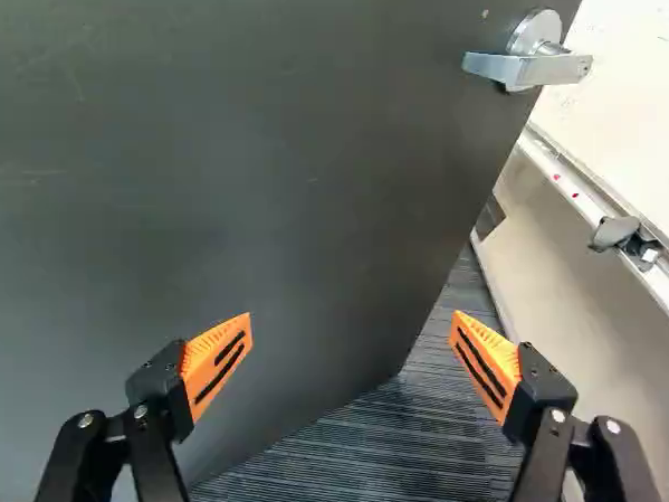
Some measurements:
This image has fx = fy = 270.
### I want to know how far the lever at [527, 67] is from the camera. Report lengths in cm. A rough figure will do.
25 centimeters.

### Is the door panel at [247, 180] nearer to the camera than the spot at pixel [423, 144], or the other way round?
The door panel at [247, 180] is nearer.

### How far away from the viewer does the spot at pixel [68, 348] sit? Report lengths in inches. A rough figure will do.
Estimated at 12 inches.

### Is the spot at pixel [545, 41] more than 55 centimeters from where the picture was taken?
no

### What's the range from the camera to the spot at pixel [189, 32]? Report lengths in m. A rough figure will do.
0.19 meters, roughly.

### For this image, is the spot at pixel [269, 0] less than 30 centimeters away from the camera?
yes

